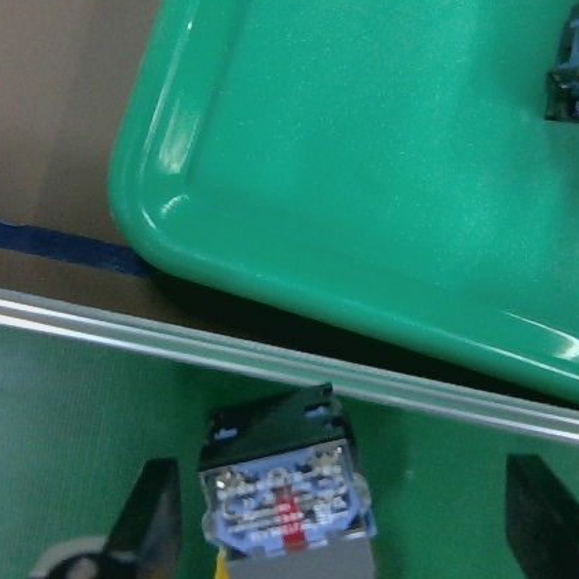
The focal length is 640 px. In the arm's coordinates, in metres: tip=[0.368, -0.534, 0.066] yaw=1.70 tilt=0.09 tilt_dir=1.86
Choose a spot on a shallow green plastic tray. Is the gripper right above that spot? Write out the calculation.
Shallow green plastic tray: at (339, 157)
Where the gripper would land: (339, 479)
Offset right in the image ≈ 0.013 m
Offset up in the image ≈ 0.084 m
Image right, in the arm's axes = (cos(yaw), sin(yaw)) = (cos(1.70), sin(1.70)) = (-0.129, 0.992)
Image up, in the arm's axes = (-sin(yaw), cos(yaw)) = (-0.992, -0.129)
Move = offset right × image right + offset up × image up = 0.013 × (-0.129, 0.992) + 0.084 × (-0.992, -0.129) = (-0.085, 0.002) m
Goal = tip + move = (0.368, -0.534) + (-0.085, 0.002) = (0.283, -0.532) m
Length of the move = √((-0.085)² + 0.002²) = 0.085 m
Lined up (within 0.02 m)? 0.085 ≥ 0.02, so no
